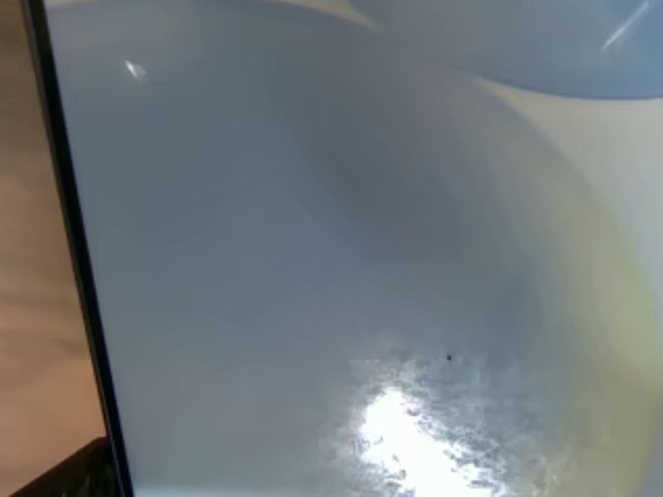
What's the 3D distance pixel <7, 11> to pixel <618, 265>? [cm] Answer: around 11.5cm
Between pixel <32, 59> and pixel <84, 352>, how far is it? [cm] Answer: around 8.7cm
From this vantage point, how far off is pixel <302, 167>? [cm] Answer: around 6.5cm
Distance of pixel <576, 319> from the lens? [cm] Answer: around 6.9cm
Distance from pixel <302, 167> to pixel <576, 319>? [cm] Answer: around 3.3cm
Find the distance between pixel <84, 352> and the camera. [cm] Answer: around 19.3cm
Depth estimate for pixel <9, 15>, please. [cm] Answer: around 12.8cm
